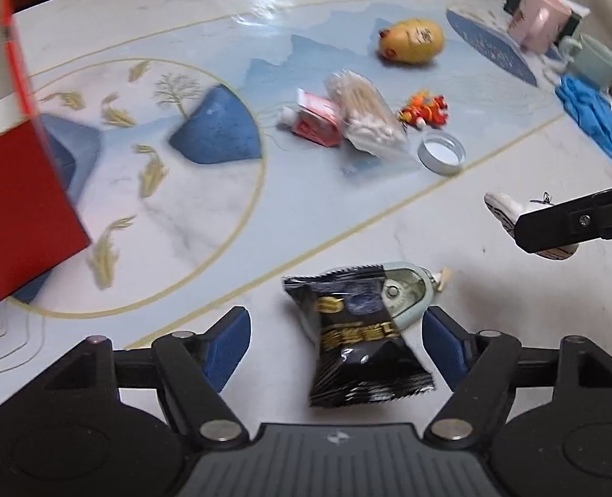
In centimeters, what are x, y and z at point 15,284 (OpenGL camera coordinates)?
(-17.9, -2.5, -19.4)

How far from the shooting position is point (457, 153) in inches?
12.48

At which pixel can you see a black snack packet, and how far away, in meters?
(362, 338), 0.165 meters

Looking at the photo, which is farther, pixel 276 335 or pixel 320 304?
pixel 276 335

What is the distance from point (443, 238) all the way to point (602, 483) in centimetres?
24.6

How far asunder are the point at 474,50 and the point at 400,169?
0.288m

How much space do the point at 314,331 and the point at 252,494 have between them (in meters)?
0.136

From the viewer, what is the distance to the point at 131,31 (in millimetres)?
342

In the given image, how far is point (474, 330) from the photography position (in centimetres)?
24.0

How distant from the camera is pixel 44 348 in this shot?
187 mm

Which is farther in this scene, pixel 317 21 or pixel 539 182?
pixel 317 21

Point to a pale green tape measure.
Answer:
[407, 291]

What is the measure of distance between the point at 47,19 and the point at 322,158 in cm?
39.3

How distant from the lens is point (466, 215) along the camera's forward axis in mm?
289

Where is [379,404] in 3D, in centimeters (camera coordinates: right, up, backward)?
(4.0, -8.9, -20.8)

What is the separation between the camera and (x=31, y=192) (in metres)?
0.159

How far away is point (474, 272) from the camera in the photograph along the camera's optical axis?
262 millimetres

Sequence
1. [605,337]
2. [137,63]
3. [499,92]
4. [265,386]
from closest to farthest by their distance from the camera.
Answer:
[265,386]
[605,337]
[137,63]
[499,92]

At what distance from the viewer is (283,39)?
14.50 inches
